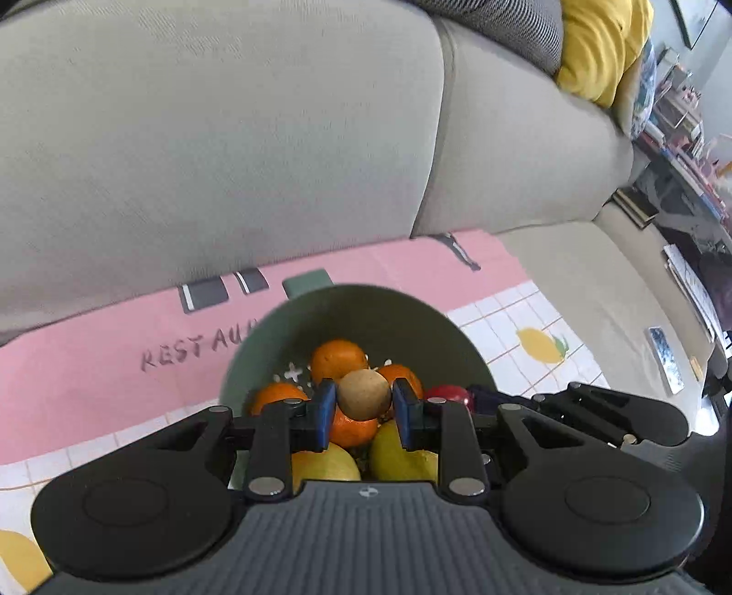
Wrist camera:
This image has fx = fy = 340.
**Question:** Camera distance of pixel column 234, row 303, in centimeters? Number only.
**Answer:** 29.8

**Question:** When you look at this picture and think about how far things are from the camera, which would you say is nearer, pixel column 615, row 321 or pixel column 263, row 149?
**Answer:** pixel column 263, row 149

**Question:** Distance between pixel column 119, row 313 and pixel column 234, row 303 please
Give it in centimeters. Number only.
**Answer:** 11.6

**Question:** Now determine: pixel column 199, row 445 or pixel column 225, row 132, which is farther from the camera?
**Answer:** pixel column 225, row 132

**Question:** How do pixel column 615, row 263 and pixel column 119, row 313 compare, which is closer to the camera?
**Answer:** pixel column 119, row 313

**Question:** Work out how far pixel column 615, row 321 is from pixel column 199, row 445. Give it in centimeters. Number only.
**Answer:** 64.5

